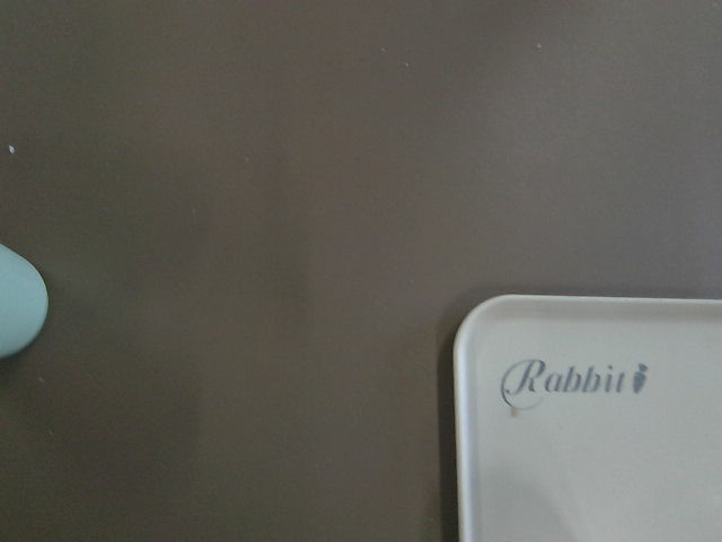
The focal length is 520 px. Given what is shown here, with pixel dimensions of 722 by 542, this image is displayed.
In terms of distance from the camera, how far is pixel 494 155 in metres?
0.321

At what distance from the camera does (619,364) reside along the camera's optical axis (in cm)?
30.5

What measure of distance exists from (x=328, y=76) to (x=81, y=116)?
148 mm

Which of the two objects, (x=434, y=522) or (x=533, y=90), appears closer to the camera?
(x=434, y=522)

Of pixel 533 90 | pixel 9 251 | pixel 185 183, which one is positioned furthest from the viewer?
pixel 533 90

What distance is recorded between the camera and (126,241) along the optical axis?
299 mm

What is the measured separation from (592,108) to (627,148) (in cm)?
3.3

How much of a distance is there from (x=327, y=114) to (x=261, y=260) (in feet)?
0.319

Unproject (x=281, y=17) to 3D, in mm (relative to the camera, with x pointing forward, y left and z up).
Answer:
(325, 50, 159)

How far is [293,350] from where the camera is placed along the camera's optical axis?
29.5 cm

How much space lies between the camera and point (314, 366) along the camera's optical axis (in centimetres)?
29.5

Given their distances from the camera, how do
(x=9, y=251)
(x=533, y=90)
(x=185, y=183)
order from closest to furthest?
(x=9, y=251), (x=185, y=183), (x=533, y=90)

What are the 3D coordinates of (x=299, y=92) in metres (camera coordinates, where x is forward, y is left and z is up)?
(0.319, 0.038, 0.111)

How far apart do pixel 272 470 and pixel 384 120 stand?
0.697ft

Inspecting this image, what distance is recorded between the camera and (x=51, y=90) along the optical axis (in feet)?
1.014

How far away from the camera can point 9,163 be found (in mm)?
301

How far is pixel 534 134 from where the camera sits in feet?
1.066

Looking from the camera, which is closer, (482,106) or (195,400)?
(195,400)

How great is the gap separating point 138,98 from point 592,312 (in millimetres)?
297

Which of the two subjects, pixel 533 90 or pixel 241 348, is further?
pixel 533 90

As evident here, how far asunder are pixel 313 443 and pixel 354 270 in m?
0.099

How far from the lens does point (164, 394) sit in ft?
0.944

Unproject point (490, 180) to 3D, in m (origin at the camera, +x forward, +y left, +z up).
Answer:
(0.319, -0.078, 0.057)
